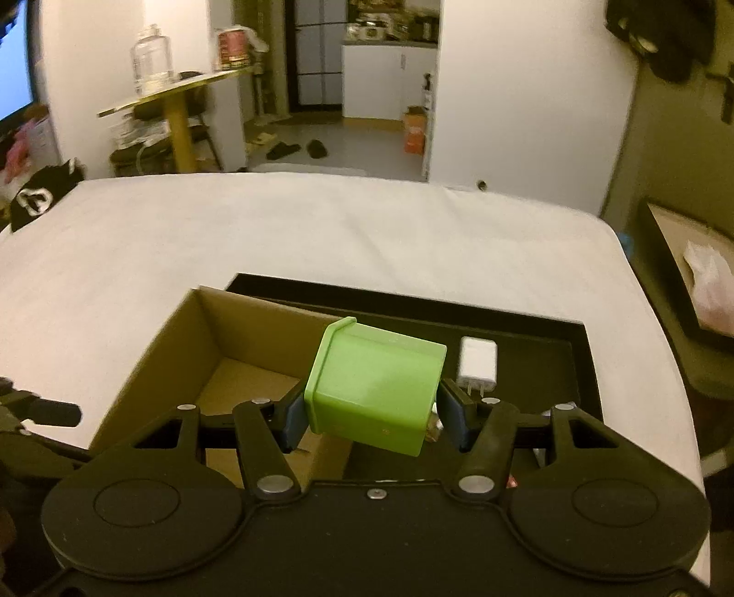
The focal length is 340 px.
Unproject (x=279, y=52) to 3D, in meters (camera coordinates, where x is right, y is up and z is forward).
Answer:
(-0.890, 2.265, 2.390)

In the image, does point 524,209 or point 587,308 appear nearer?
point 587,308

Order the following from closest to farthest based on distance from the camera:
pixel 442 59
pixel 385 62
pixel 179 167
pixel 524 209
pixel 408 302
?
pixel 408 302 < pixel 524 209 < pixel 179 167 < pixel 442 59 < pixel 385 62

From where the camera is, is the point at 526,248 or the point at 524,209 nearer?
the point at 526,248

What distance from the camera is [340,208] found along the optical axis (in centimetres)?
56.6

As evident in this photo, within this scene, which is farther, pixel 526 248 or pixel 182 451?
pixel 526 248

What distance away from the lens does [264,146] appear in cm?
210.8

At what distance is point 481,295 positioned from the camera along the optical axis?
41.1 centimetres

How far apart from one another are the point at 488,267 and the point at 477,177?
1204 millimetres

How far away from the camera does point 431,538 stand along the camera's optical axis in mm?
43

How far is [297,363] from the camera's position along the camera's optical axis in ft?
0.939

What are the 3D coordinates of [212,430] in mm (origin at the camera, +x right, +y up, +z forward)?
(-45, -34, 81)

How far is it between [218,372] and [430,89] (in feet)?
5.320

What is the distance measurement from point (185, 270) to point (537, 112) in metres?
1.443

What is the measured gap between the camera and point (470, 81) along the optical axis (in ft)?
3.853

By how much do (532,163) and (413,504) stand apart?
1631 millimetres

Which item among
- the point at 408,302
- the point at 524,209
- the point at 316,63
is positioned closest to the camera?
the point at 408,302

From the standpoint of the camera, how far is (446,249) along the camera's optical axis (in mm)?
482

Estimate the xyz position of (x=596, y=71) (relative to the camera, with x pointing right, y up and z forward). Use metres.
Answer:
(0.915, 0.970, 0.965)

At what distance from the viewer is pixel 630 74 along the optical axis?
90.7 centimetres

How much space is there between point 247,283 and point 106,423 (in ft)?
0.783

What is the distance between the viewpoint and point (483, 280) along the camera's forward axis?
0.433 meters

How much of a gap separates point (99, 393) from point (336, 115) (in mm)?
2988
